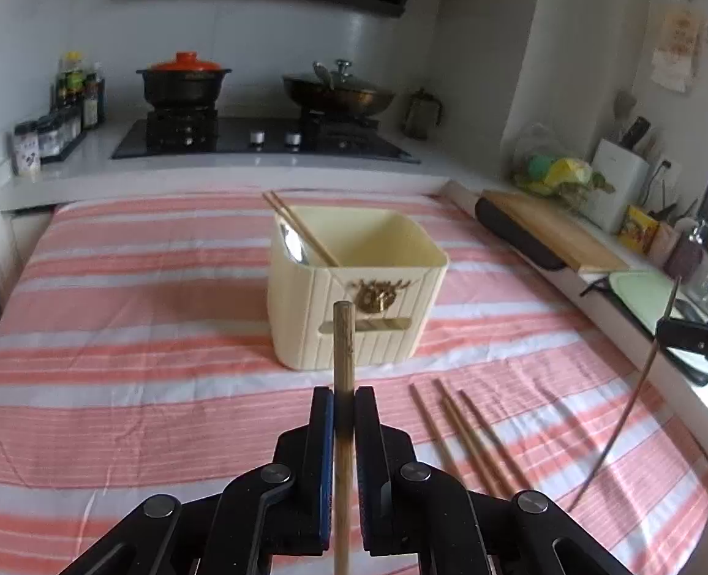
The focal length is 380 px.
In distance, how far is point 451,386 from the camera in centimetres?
39.7

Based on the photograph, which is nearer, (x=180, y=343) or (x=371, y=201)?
(x=180, y=343)

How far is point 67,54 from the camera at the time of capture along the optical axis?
68.9cm

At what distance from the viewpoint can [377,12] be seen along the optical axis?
107.3 cm

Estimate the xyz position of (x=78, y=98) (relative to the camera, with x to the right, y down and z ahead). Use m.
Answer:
(-0.770, -0.547, 0.761)

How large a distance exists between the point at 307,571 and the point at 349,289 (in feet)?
0.762

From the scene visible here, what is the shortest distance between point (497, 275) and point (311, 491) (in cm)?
61.8

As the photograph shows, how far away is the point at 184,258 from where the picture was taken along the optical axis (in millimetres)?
490

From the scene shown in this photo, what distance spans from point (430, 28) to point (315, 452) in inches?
59.59

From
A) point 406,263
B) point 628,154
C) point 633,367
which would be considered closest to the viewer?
point 406,263

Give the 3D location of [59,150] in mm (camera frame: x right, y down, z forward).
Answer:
(-655, -317, 618)

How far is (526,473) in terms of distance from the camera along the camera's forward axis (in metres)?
0.312

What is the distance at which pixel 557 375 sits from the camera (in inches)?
17.36

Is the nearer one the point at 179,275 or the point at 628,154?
the point at 179,275

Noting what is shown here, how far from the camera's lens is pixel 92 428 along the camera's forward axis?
257 millimetres

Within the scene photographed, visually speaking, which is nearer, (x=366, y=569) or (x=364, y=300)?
(x=366, y=569)

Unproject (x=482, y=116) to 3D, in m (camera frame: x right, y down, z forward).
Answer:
(0.400, -0.533, 1.043)

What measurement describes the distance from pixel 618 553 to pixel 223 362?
1.488 ft

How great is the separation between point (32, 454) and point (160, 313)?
21.8cm

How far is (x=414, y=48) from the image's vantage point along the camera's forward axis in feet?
3.935

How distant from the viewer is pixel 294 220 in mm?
392

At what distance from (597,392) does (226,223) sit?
0.625 m

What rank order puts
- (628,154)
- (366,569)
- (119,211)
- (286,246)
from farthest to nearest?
1. (628,154)
2. (119,211)
3. (286,246)
4. (366,569)
